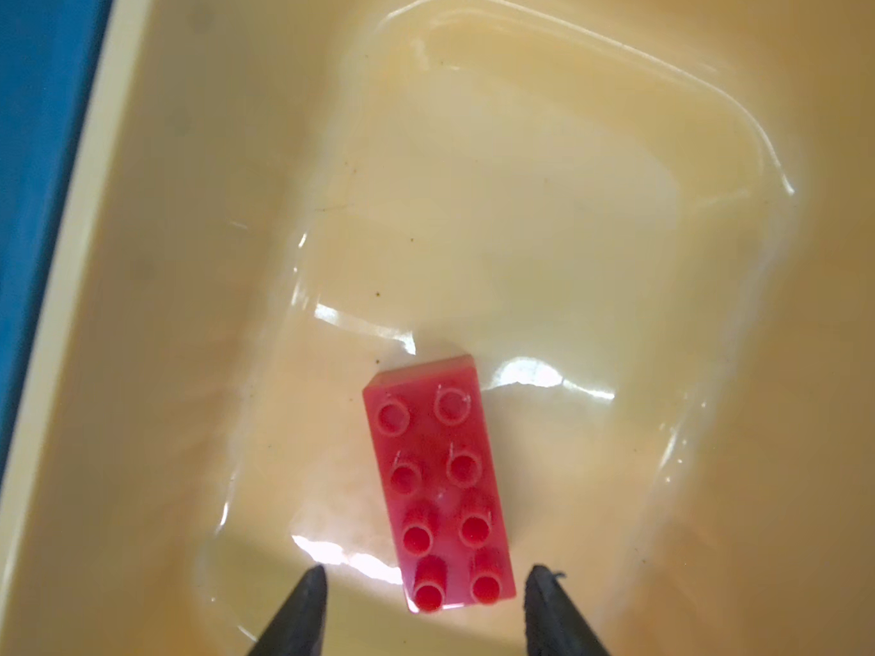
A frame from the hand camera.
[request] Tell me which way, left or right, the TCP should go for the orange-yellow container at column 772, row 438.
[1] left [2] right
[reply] 2
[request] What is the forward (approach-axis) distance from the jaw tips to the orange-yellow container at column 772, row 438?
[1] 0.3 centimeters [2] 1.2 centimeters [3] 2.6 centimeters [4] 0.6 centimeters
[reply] 3
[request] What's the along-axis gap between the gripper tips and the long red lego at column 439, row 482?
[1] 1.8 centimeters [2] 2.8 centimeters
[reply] 2
